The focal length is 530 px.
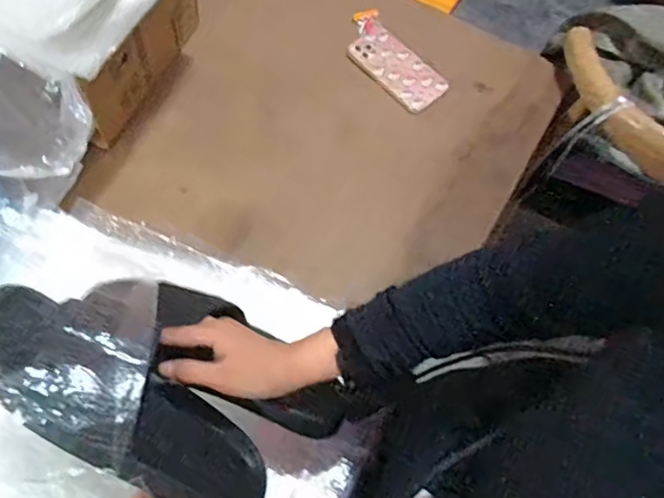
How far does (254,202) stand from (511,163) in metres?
0.380

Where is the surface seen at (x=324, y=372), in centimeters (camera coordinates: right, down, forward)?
(-0.9, 10.3, 45.9)

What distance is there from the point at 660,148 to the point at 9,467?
884mm

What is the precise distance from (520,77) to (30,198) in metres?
0.728

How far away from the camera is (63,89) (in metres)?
0.636

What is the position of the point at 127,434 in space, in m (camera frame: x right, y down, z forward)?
(-0.157, 0.140, 0.395)

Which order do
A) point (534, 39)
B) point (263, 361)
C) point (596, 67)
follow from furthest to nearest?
point (534, 39)
point (596, 67)
point (263, 361)

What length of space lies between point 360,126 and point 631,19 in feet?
1.380

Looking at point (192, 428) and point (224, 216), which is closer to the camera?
point (192, 428)

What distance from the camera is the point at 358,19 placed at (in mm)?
852

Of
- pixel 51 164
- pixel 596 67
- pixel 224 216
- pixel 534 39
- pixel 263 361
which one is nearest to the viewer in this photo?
pixel 263 361

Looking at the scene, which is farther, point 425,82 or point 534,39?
point 534,39

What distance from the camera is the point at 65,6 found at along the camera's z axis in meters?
0.499

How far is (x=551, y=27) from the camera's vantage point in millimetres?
1620

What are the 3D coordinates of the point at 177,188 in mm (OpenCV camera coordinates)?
(-227, -89, 746)

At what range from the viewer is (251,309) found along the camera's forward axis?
66.0cm

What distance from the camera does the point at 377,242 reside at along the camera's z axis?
0.796 m

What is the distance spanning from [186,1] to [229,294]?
457mm

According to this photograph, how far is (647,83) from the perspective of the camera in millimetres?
817

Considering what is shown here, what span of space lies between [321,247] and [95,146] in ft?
1.179

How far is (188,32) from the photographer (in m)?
0.785

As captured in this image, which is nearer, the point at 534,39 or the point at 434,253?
the point at 434,253

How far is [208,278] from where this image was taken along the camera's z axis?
64.7 cm
